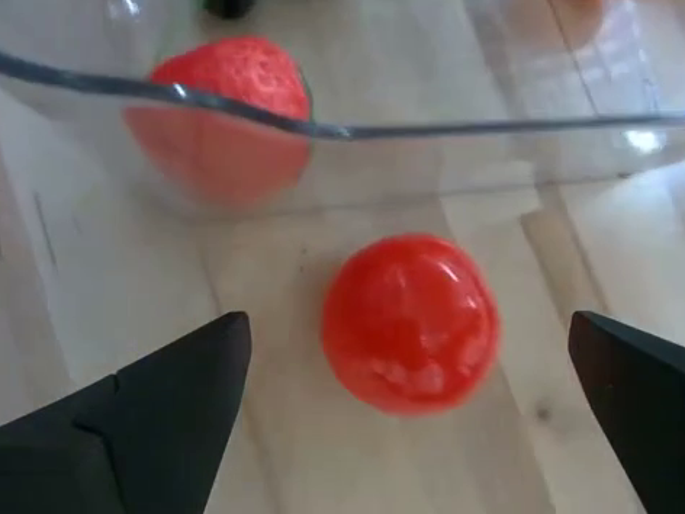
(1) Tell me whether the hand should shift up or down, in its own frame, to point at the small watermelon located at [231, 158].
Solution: Up.
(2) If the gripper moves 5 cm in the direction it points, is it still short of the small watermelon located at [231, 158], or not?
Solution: No.
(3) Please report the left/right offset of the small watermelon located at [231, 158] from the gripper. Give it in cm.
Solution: Left: 5.0 cm.
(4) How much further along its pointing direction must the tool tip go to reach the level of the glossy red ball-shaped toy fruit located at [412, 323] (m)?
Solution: ~0.019 m.
